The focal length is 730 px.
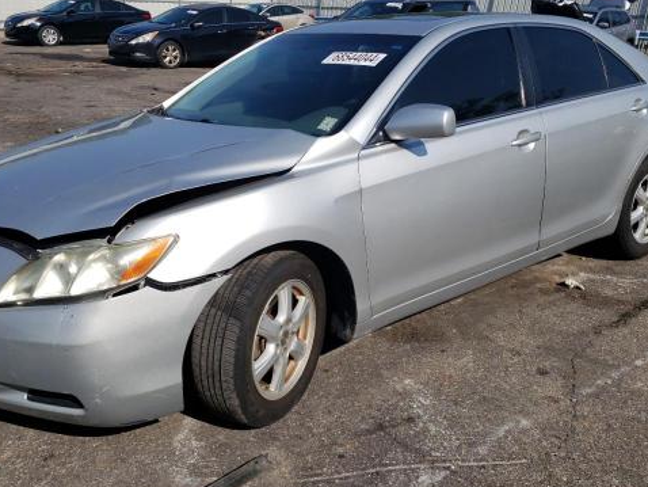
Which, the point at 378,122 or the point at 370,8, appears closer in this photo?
the point at 378,122

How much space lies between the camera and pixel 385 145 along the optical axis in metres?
3.14

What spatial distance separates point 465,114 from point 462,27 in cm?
50

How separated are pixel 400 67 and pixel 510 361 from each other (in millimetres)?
1465

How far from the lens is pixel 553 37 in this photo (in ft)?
13.7

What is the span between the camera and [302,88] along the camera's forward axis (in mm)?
3540

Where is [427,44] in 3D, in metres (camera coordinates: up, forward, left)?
(0.95, 3.47, -0.49)

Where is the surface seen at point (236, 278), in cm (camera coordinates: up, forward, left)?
(-13, 262, 31)

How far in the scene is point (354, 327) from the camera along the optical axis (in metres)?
3.14

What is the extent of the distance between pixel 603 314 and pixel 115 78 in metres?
12.7

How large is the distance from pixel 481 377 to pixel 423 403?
375 mm

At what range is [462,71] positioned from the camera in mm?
3600

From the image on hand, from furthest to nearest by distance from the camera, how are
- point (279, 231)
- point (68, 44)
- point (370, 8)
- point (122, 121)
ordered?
point (68, 44) → point (370, 8) → point (122, 121) → point (279, 231)

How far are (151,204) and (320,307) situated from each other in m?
0.83

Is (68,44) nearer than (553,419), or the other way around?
(553,419)

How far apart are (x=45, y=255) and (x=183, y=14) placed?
16136 millimetres

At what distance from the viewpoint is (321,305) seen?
9.87ft

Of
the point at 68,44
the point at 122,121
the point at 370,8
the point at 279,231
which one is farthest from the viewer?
the point at 68,44

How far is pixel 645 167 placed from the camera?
461 cm

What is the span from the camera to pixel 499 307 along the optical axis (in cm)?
410

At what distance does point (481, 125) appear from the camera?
356cm

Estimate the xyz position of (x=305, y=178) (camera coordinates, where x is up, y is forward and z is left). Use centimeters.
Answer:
(25, 286, 7)

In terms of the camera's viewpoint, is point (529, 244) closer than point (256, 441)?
No
